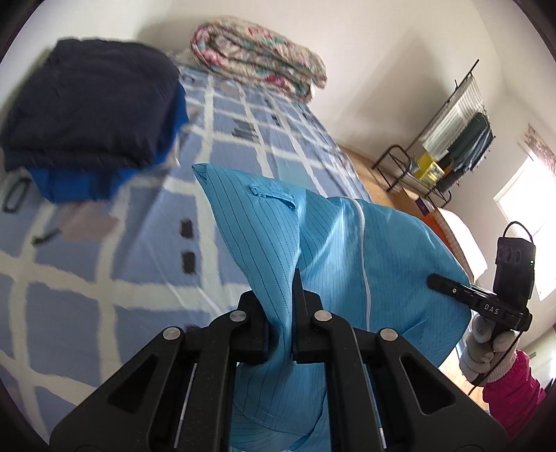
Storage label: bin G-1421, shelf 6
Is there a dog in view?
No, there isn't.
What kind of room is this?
It looks like a bedroom, with a bed under a blue and white patterned cover.
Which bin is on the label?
The label gives bin G-1421.
What's the front-to-back distance from point 135,87 to point 441,190, relative to the camera? Reply in plain English.
Close to 176.3 centimetres.
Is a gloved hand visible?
Yes, a hand in a grey glove is at the right side.
For this image, is point 333,75 less than 300 centimetres away from the camera?
Yes.
At what distance from the camera does the rolled floral quilt at pixel 257,58 appear? Reply in plain English.
Close to 80.7 centimetres.
